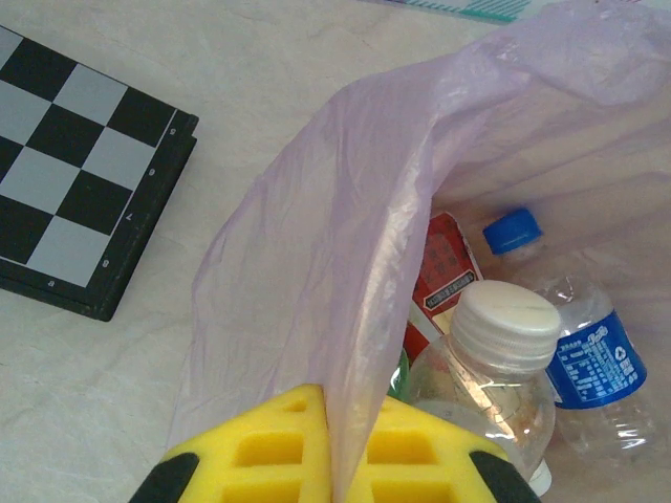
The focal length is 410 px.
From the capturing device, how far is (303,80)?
0.43 metres

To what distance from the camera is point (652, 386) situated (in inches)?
9.22

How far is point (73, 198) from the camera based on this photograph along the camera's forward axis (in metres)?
0.30

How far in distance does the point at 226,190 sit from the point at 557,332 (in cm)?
30.4

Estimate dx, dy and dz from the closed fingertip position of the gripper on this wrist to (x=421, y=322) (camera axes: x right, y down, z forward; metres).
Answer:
(0.049, 0.002, 0.130)

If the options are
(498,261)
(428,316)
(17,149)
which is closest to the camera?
(428,316)

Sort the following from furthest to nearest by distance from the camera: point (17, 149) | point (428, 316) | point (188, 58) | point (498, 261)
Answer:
point (188, 58) > point (17, 149) > point (498, 261) > point (428, 316)

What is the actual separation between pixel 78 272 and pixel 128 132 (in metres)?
0.12

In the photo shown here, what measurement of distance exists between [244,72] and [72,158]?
7.41 inches

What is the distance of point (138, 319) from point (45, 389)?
0.264 ft

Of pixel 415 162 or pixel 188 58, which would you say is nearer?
pixel 415 162

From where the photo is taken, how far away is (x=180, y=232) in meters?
0.36

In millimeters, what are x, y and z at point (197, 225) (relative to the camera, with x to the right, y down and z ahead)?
(-118, -24, 369)

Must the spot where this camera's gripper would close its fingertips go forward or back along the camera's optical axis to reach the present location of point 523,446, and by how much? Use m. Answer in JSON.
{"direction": "forward", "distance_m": 0.070}

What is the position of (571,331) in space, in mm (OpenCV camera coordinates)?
(133, 43, 223)

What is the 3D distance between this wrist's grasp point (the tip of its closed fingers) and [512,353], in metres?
0.09

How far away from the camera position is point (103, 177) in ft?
1.02

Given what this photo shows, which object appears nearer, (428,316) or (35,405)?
(428,316)

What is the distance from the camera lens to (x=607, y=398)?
0.720 feet

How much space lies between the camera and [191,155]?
1.244ft

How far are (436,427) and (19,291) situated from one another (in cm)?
32.7

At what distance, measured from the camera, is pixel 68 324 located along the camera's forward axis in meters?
0.32

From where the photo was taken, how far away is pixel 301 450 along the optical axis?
0.07m

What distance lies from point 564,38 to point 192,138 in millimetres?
321

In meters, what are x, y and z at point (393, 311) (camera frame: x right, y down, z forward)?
(0.012, 0.011, 0.076)

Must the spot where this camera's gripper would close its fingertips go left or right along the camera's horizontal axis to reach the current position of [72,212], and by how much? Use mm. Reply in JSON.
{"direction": "left", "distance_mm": 189}

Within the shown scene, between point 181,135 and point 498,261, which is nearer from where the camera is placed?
point 498,261
